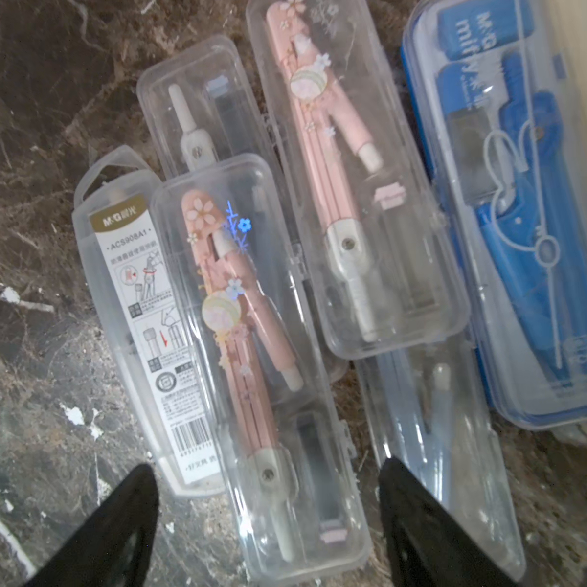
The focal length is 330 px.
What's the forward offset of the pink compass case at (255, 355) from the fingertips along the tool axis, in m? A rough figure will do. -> 0.03 m or so.
